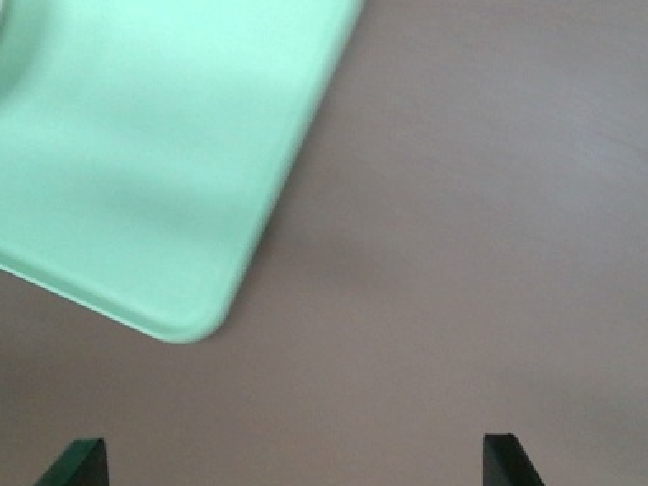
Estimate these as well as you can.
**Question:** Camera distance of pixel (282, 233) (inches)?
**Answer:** 15.5in

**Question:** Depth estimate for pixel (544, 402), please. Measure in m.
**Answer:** 0.404m

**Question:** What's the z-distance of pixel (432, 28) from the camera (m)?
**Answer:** 0.361m

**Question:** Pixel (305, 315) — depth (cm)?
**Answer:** 40.5cm

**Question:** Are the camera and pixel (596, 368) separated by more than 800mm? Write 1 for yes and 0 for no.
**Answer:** 0

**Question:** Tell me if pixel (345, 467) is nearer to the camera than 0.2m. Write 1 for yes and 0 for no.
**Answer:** 0

